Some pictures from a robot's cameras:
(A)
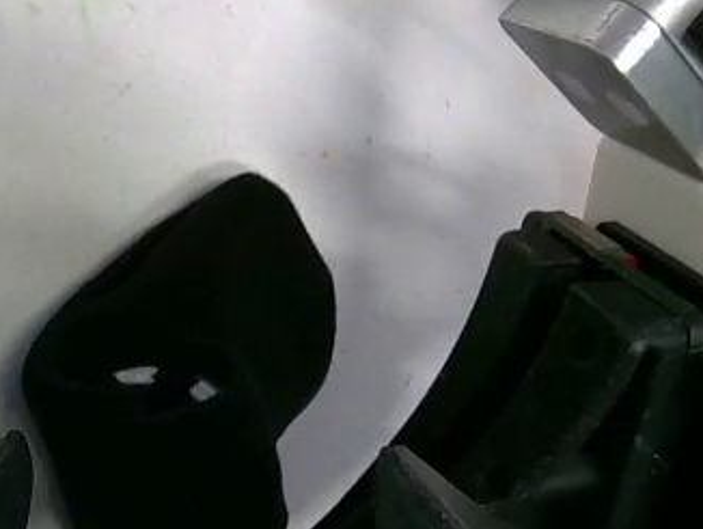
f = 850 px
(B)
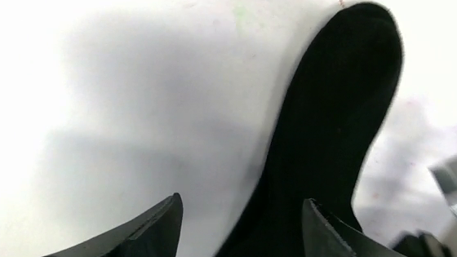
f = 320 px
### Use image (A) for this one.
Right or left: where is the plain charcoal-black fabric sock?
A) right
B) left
B

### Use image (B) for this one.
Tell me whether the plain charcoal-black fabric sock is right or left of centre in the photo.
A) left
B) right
B

